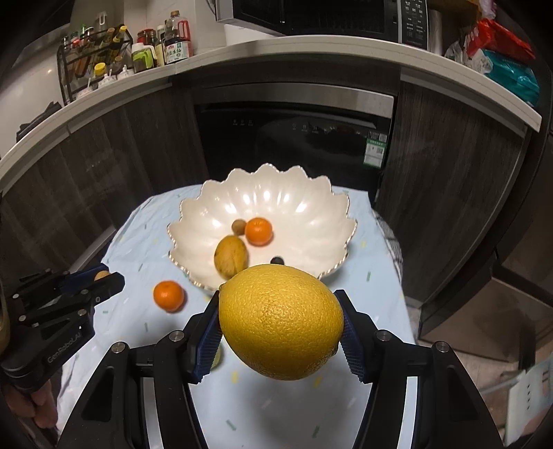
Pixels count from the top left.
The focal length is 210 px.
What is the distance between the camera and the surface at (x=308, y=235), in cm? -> I'd say 35.5cm.
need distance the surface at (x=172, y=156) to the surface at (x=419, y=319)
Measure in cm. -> Around 110.1cm.
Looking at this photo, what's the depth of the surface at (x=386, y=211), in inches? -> About 19.9in from the camera.
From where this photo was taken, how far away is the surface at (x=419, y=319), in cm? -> It's 67.0cm away.
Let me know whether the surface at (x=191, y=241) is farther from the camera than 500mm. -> No.
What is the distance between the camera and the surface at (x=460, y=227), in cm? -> Its depth is about 39.8cm.
